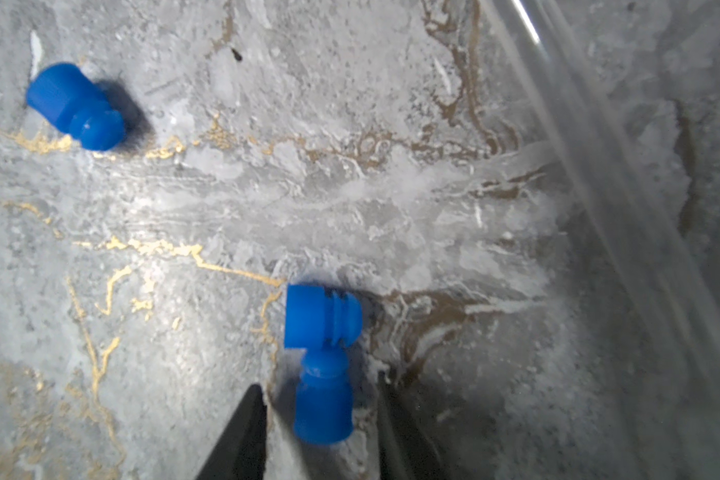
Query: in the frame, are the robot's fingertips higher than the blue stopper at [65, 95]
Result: no
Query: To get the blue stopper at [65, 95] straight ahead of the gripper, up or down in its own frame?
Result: up
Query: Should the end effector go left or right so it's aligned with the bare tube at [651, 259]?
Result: right
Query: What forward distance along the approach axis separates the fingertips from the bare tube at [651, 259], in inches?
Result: 0.8 in
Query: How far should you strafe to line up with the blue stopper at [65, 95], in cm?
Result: 6.9 cm left
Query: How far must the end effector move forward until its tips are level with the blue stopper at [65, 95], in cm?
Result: 3.0 cm
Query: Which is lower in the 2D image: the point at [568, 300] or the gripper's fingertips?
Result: the gripper's fingertips
